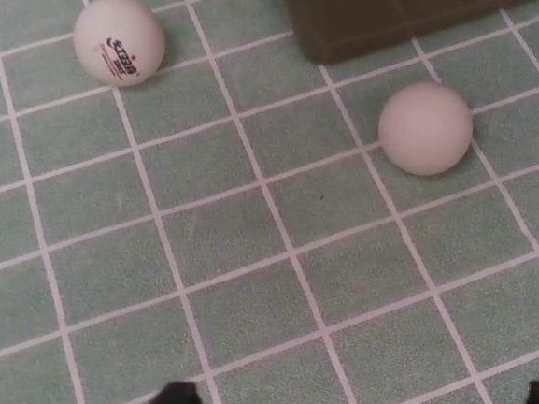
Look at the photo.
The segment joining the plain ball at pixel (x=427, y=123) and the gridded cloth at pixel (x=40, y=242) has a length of 17.0 cm.
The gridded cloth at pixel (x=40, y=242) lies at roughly 35.7 cm from the camera.
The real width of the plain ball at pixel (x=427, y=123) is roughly 3.8 cm.
